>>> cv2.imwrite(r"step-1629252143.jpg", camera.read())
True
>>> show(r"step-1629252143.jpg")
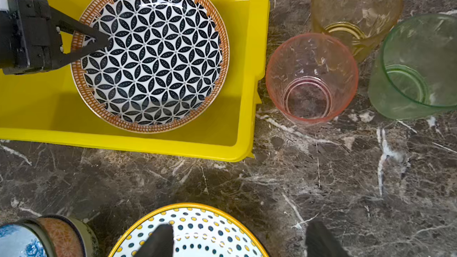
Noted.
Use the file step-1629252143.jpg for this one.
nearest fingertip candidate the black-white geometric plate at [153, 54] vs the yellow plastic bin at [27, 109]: the black-white geometric plate
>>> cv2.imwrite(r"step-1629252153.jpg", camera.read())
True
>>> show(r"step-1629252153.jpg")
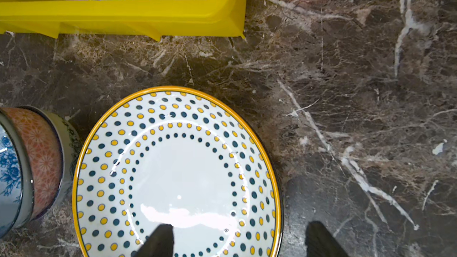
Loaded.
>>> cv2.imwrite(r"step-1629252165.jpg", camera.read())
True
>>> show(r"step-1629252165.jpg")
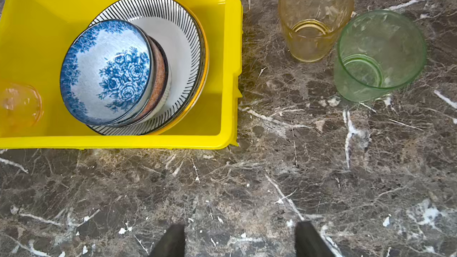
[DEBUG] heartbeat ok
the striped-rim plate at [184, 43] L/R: left
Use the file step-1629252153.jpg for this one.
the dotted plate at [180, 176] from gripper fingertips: 165 mm
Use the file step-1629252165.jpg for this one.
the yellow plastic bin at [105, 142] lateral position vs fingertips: left 150 mm
